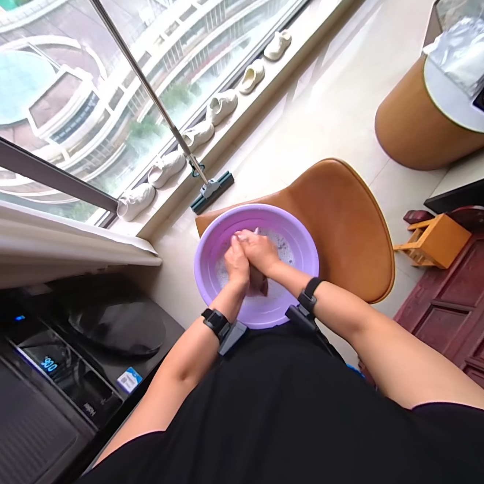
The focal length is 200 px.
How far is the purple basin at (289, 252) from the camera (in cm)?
59.3
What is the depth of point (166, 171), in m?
1.238
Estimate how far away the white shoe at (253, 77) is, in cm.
140.2
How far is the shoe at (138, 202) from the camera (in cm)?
126.5
